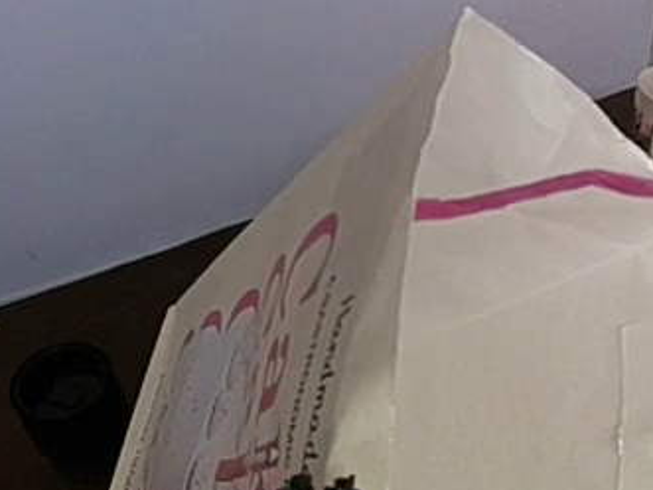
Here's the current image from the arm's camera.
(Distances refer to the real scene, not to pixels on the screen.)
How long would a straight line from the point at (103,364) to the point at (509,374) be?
~39.0 cm
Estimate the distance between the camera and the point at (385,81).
~71.5 cm
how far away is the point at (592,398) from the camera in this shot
~20.4 cm
